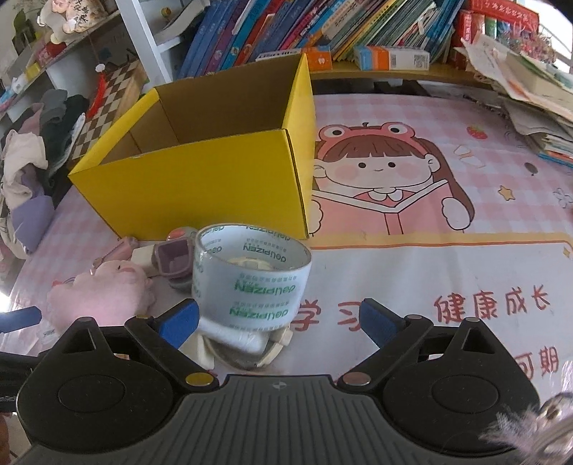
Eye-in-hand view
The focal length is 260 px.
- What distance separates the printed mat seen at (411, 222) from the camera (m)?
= 0.239
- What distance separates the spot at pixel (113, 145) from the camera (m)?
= 0.274
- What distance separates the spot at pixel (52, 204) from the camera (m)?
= 0.388
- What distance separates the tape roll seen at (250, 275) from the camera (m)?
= 0.149
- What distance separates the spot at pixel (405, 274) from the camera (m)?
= 0.209
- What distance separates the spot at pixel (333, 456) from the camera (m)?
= 0.034
